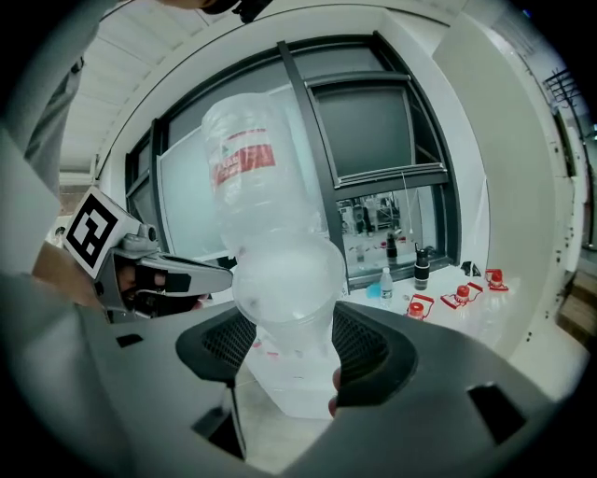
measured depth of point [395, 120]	798mm
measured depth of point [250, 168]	284mm
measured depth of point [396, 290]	746mm
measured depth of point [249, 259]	88mm
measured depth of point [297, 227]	350mm
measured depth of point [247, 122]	270mm
